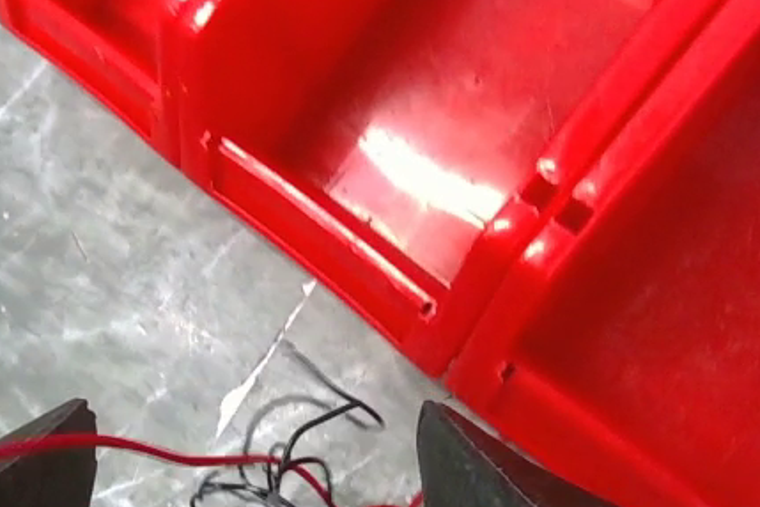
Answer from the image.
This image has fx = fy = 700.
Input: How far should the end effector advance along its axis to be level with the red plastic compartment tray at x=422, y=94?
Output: I'd say 15 centimetres.
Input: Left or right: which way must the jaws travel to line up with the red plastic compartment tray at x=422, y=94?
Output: Hmm, right.
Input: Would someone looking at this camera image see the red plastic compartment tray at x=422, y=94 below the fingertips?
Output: No.
